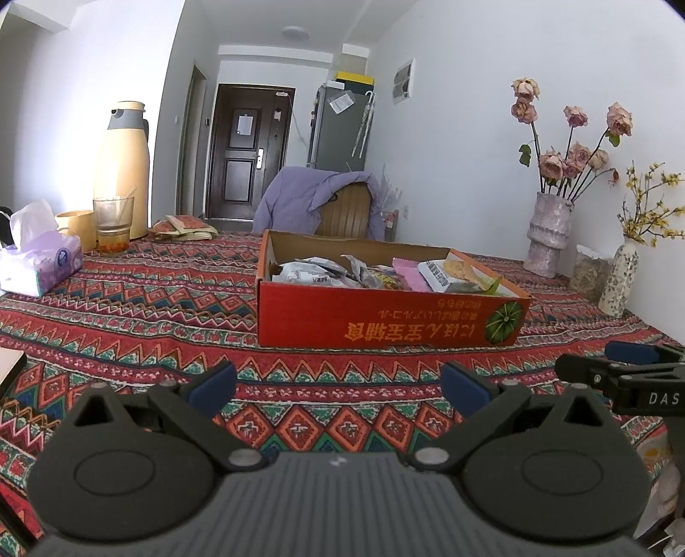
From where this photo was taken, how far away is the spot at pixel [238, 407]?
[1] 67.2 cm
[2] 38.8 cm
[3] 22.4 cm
[3] 22.4 cm

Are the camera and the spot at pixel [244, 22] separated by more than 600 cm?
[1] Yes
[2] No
[2] No

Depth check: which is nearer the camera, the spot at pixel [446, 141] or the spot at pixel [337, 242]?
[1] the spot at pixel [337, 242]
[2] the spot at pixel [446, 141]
[1] the spot at pixel [337, 242]

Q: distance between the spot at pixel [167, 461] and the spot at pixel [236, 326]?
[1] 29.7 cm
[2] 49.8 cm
[1] 29.7 cm

